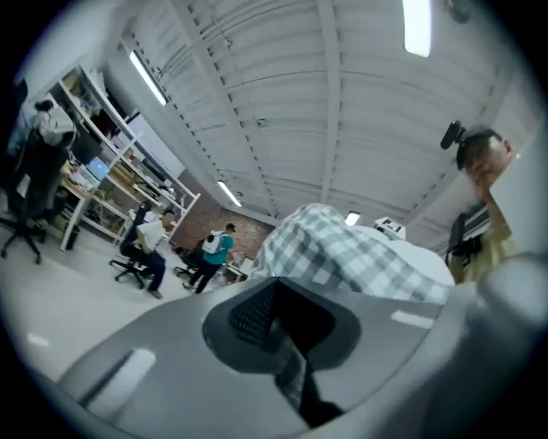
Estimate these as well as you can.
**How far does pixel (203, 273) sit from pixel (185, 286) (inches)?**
15.8 inches

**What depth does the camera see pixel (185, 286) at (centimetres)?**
175.1 centimetres

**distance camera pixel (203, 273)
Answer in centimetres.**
206.9 centimetres

